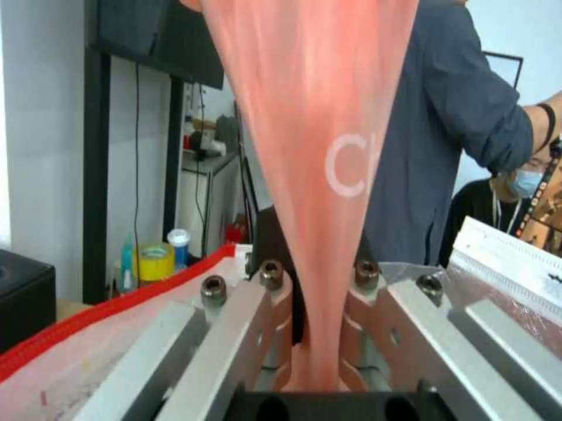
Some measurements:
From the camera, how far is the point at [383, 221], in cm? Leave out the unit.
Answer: 80.0
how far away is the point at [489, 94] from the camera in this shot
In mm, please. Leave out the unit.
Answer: 623
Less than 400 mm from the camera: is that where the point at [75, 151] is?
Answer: nope
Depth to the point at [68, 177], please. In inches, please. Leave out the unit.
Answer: 28.4
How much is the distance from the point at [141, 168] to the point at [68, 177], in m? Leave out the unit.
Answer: 0.268
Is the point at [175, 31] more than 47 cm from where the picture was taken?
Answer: yep
